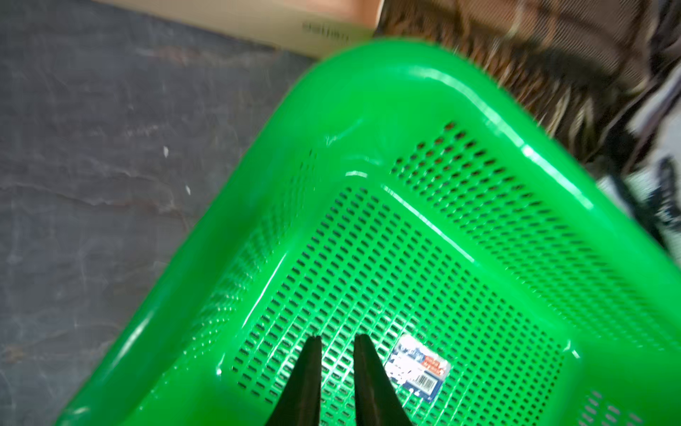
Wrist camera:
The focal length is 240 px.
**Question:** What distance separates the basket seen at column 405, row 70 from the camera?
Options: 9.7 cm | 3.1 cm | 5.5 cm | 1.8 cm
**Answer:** 9.7 cm

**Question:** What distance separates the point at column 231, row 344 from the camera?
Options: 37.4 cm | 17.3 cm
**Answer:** 17.3 cm

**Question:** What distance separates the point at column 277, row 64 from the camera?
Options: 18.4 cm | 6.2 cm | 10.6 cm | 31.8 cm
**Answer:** 18.4 cm

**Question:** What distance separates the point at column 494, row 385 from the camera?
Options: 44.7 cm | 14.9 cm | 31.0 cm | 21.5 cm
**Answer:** 21.5 cm

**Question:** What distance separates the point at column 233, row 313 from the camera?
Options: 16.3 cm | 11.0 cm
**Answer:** 16.3 cm

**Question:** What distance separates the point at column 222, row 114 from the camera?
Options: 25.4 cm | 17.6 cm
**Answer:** 17.6 cm

